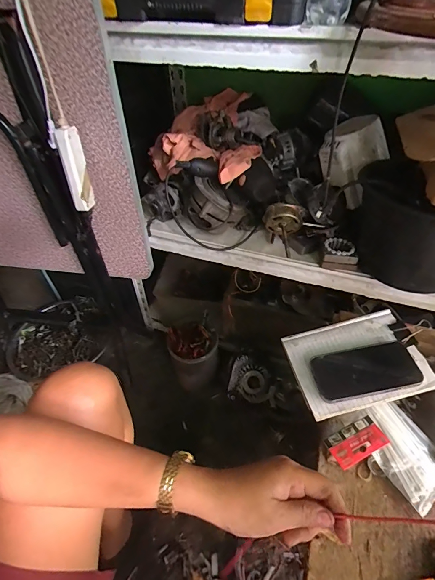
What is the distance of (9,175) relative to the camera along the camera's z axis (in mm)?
631

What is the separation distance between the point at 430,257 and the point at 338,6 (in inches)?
15.37

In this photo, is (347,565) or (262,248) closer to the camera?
(347,565)

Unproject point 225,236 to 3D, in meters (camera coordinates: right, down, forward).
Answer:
(0.018, -0.125, 0.766)

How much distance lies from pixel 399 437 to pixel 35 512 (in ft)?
1.609

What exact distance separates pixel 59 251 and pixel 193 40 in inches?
20.07

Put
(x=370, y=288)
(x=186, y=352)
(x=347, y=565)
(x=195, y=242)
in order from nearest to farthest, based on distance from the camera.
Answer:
(x=347, y=565) < (x=370, y=288) < (x=195, y=242) < (x=186, y=352)

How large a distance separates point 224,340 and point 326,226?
17.05 inches

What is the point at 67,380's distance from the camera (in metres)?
0.405

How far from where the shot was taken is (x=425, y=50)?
1.330ft

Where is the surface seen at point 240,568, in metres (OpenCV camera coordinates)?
(0.045, 0.553, 0.655)

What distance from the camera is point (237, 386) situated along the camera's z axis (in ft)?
2.632

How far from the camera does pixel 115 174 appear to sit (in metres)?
0.602

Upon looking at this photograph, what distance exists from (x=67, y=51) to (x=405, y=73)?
0.458m

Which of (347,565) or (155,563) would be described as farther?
(155,563)

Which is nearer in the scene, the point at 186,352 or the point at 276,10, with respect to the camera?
the point at 276,10

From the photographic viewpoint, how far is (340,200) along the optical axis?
0.706m

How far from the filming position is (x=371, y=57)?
0.419 metres

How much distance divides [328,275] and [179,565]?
2.159 ft

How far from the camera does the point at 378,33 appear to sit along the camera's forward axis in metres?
0.395

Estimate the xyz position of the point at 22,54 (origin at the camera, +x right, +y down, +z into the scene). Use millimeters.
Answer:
(-306, -369, 517)

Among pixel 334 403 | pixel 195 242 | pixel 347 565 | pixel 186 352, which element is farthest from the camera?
pixel 186 352

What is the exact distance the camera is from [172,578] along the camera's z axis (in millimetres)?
650
